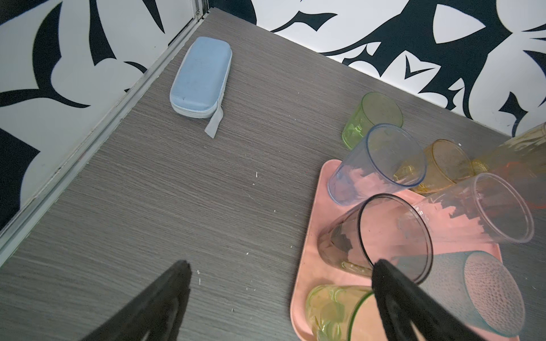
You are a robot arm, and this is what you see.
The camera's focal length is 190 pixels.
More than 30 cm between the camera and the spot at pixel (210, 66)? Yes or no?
yes
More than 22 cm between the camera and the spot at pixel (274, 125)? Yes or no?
yes
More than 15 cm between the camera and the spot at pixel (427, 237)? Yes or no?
yes
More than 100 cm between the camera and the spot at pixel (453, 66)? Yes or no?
no
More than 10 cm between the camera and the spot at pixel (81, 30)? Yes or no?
yes
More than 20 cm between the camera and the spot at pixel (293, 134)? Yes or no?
yes
